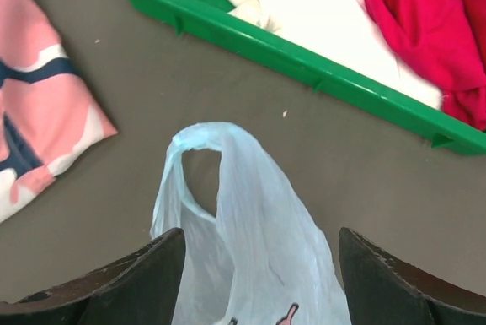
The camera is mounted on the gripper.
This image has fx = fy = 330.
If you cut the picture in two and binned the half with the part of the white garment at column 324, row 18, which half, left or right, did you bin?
right
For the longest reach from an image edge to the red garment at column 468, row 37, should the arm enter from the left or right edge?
left
